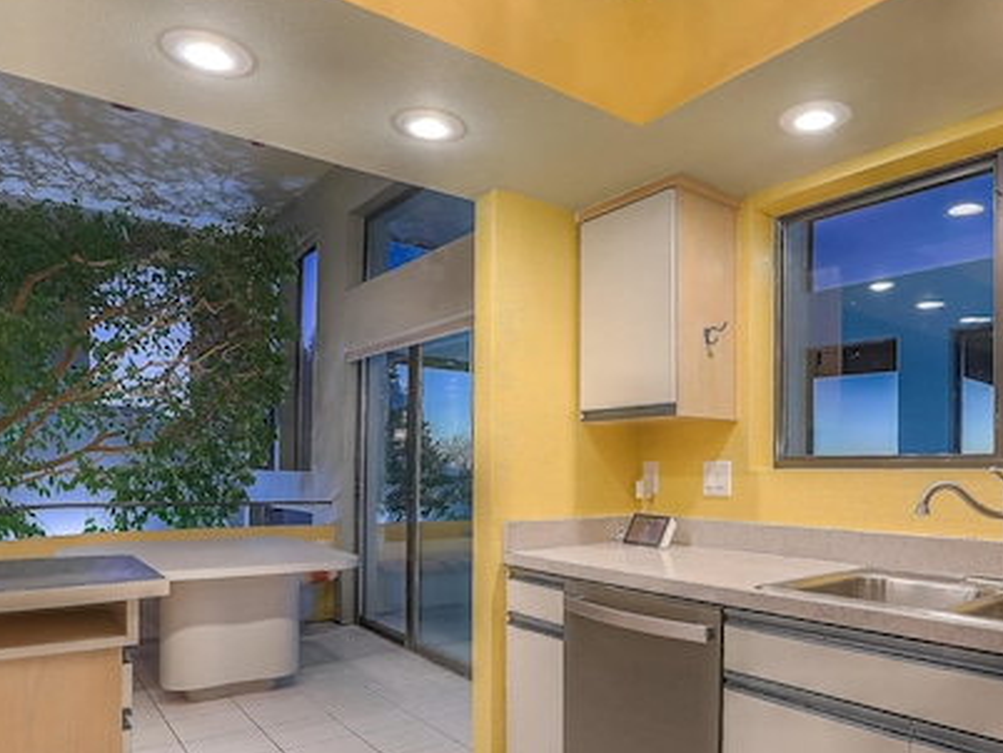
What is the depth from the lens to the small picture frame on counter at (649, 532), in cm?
265.9
